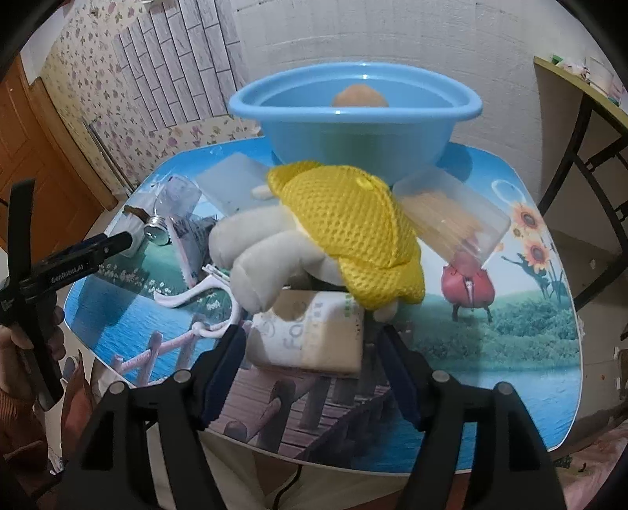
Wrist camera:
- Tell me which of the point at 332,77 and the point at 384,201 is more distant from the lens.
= point at 332,77
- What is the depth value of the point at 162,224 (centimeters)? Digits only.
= 20.2
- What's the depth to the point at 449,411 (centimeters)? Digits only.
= 4.8
